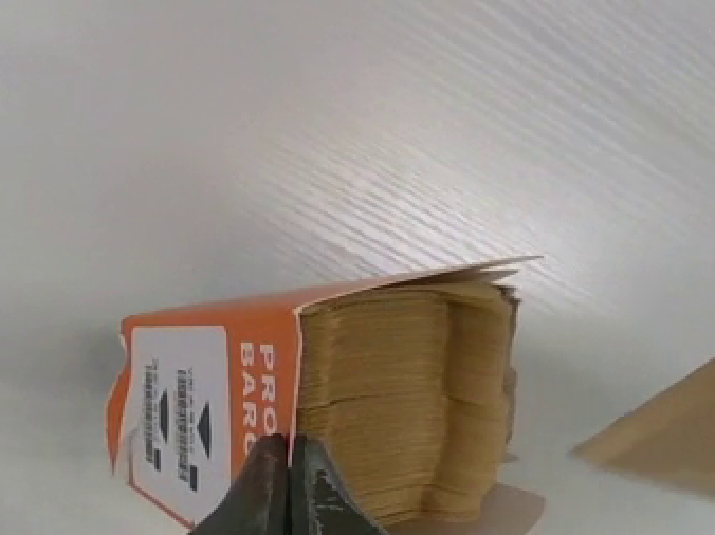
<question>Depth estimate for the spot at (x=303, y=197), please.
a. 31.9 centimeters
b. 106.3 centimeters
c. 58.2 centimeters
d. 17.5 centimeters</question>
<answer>a. 31.9 centimeters</answer>
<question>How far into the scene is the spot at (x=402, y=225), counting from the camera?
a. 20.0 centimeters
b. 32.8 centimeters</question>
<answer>b. 32.8 centimeters</answer>
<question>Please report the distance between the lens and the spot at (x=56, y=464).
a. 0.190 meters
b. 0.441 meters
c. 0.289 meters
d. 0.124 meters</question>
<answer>c. 0.289 meters</answer>
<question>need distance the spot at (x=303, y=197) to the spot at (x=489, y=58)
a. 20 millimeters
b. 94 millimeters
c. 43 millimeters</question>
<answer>b. 94 millimeters</answer>
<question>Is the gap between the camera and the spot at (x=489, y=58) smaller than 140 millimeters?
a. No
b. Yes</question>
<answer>a. No</answer>
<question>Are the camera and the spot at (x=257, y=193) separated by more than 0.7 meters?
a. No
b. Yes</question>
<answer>a. No</answer>
